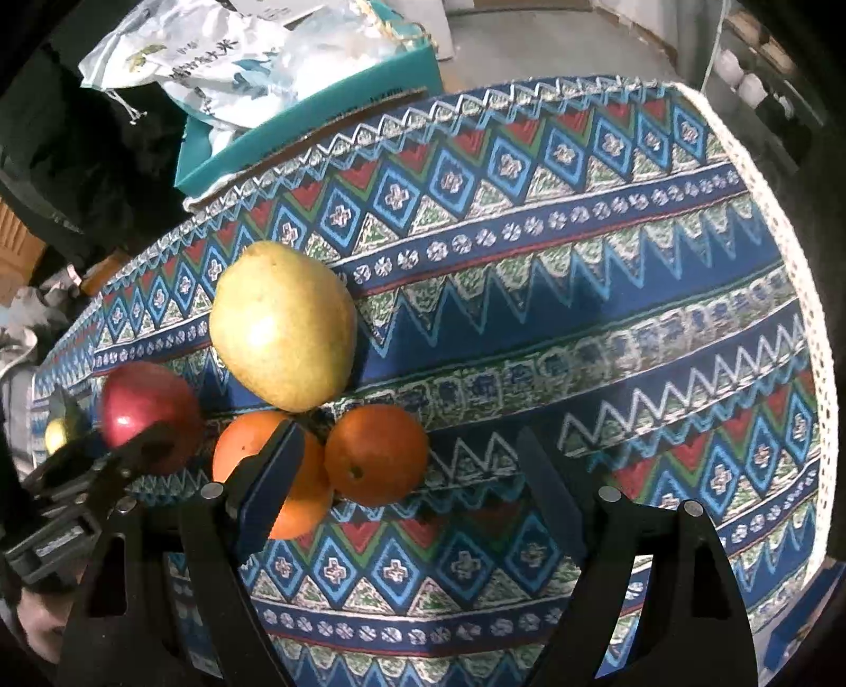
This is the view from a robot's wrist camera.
[request] Once the image is turned upside down by a half-turn rotation, is the red apple on the right or left of the large orange seen at [306, 504]?
(A) left (B) right
[reply] (B)
[request] If the yellow-green pear-like fruit seen at [283, 316] tows the red apple behind it, which way is the pair heading in the image, right or left?
(A) right (B) left
[reply] (A)
[request] If the robot grabbed at the view's centre and missed the yellow-green pear-like fruit seen at [283, 316], which way should the next attempt move, left or right?
(A) right (B) left
[reply] (B)
[request] Printing this photo line by line beginning at the top, would the large orange seen at [306, 504] start printing earlier than the red apple?
(A) no (B) yes
[reply] (A)
